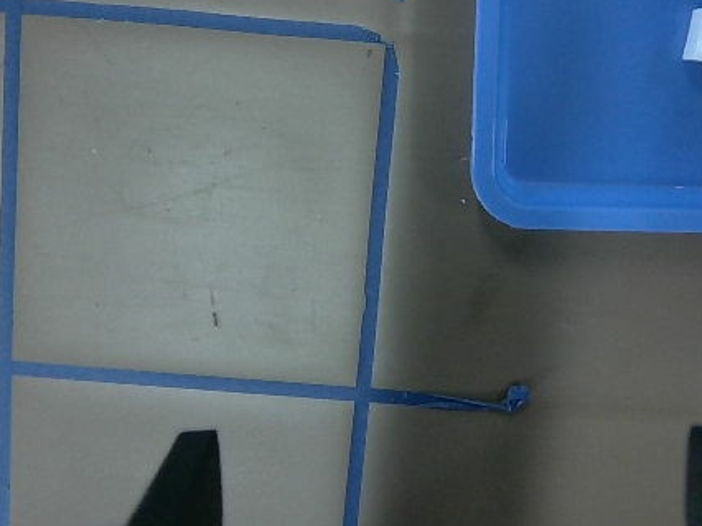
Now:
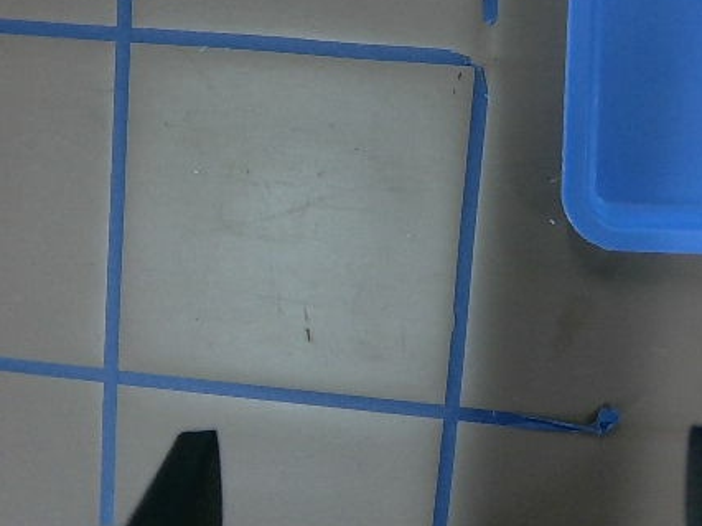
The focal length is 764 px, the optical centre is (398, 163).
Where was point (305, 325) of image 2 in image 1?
[212, 309]
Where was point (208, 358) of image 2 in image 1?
[109, 346]
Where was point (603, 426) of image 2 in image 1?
[513, 403]
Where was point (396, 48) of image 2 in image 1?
[304, 23]
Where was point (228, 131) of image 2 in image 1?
[128, 108]
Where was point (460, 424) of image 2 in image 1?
[372, 406]
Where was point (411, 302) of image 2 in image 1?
[321, 284]
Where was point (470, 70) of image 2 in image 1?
[380, 47]
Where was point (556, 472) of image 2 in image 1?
[467, 451]
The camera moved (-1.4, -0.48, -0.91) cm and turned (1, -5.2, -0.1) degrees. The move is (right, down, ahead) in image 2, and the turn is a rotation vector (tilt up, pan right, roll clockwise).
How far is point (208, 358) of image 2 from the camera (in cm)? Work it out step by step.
In image 1: (109, 346)
Lens distortion: small
Without the rotation = (109, 346) rotated by (-1, 5.2, 0.1) degrees = (184, 354)
Disparity in x = 184 - 208 = -24 px
Pixels from centre = 184 - 398 = -214 px
Depth = (focal length * move right - pixels from centre * move ahead) / disparity = (764 * (-1.4) - (-214) * (-0.91)) / (-24) = (-1069.6 - 194.74) / (-24) = -1264.34 / (-24) = 52.7 cm
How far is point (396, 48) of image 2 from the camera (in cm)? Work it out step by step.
In image 1: (304, 23)
Lens distortion: small
Without the rotation = (304, 23) rotated by (-1, 5.2, 0.1) degrees = (374, 38)
Disparity in x = 374 - 396 = -22 px
Pixels from centre = 374 - 398 = -24 px
Depth = (focal length * move right - pixels from centre * move ahead) / disparity = (764 * (-1.4) - (-24) * (-0.91)) / (-22) = (-1069.6 - 21.84) / (-22) = -1091.44 / (-22) = 49.6 cm
